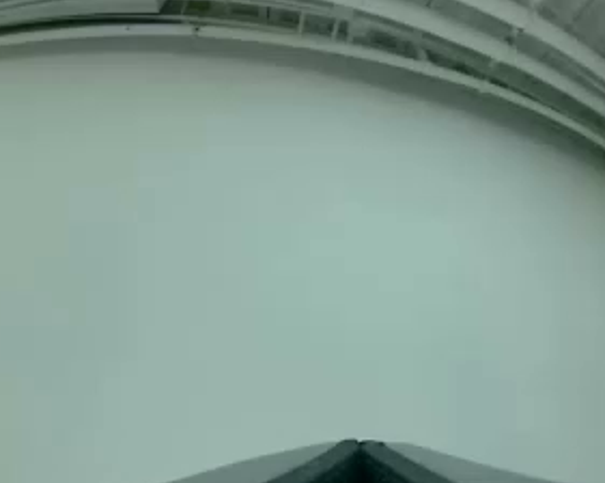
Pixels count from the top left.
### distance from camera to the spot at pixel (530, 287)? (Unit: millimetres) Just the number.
901

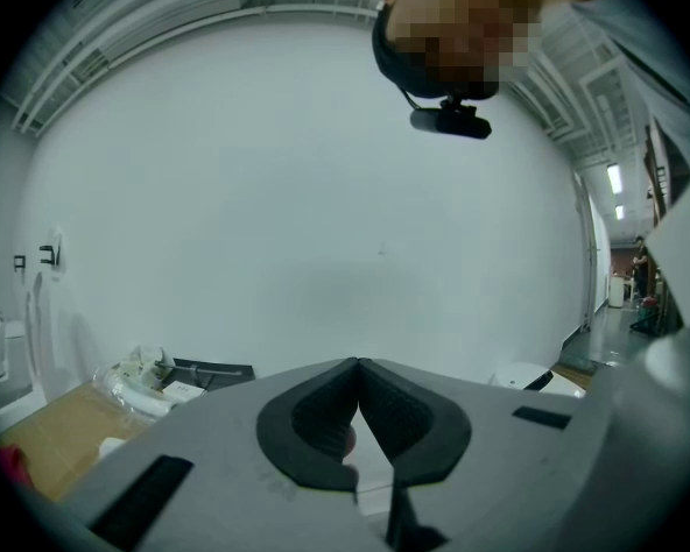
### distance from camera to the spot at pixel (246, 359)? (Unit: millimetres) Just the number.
478

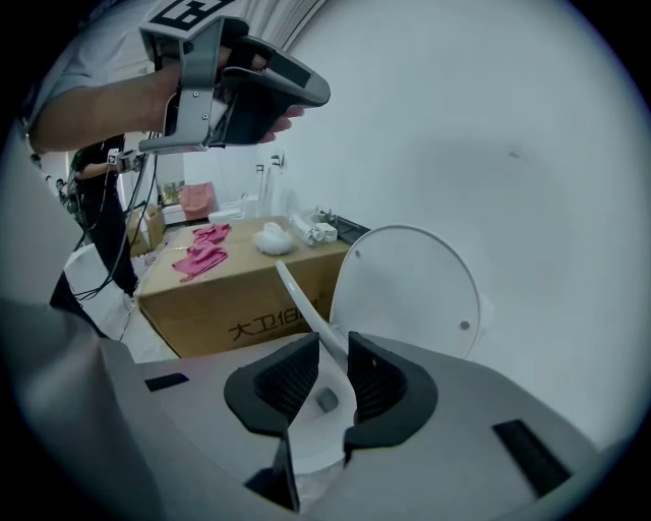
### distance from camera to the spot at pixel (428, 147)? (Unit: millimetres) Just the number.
350

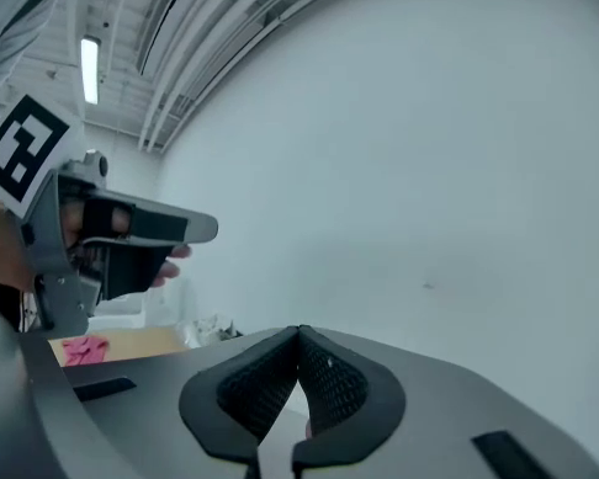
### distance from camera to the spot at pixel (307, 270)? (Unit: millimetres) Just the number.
552

